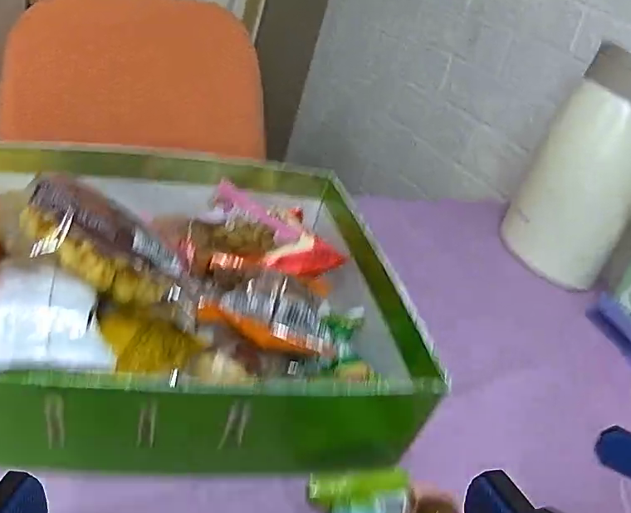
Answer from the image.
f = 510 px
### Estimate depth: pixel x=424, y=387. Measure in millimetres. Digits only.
211

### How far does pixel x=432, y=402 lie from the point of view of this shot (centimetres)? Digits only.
21.7

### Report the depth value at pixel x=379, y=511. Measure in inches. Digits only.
7.9

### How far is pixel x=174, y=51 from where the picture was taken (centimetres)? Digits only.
61.4

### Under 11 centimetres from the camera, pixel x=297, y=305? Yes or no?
no

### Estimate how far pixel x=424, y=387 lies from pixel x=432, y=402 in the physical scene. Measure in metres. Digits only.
0.012

